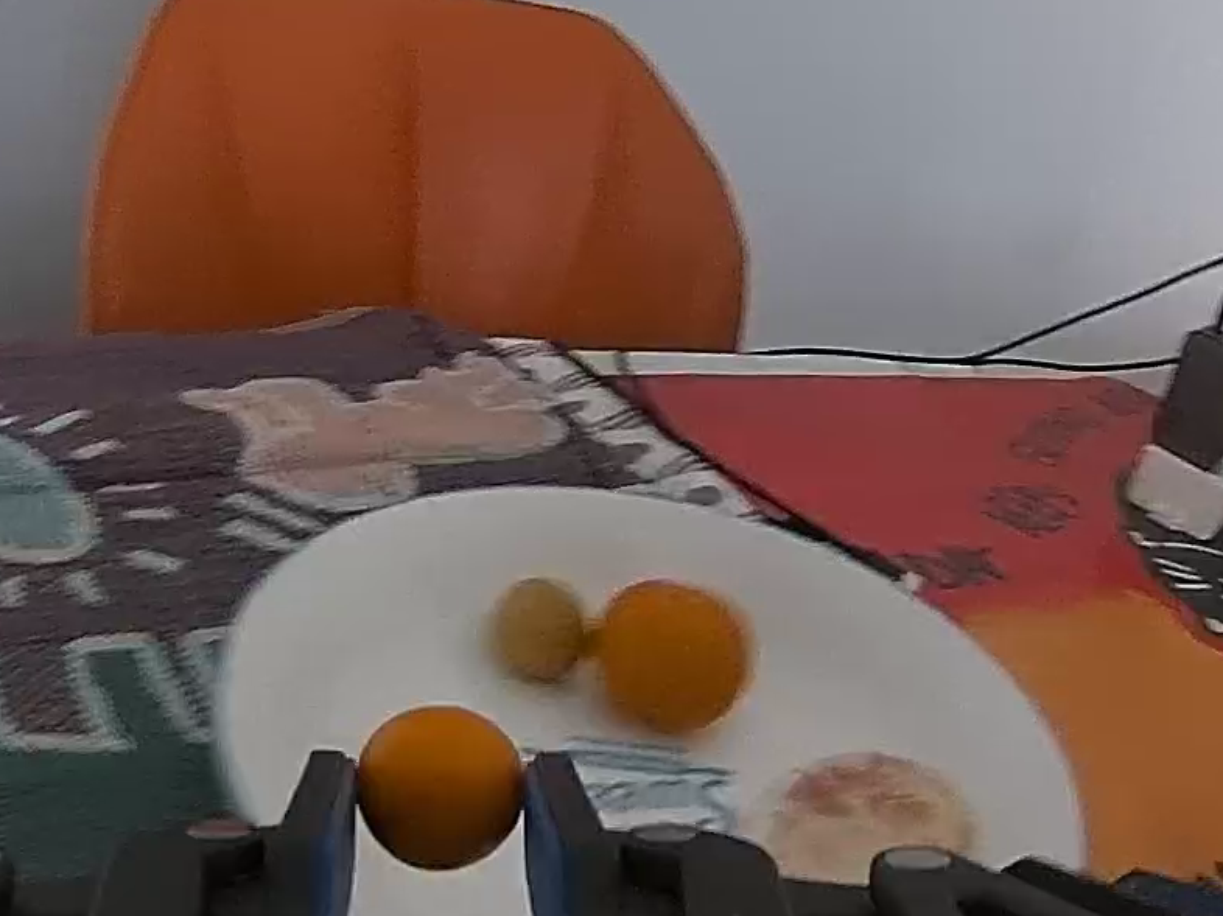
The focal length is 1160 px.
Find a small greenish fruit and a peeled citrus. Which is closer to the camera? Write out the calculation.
Small greenish fruit: pixel (539, 627), depth ≈ 30.9 cm
Peeled citrus: pixel (873, 806), depth ≈ 25.6 cm
Comparison: 25.6 < 30.9
Closer: peeled citrus
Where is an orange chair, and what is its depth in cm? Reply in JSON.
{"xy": [414, 168], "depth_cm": 79.9}
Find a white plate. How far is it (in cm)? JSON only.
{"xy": [305, 619], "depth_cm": 27.8}
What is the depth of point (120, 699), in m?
0.288
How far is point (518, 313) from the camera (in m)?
0.826
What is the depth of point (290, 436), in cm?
41.9
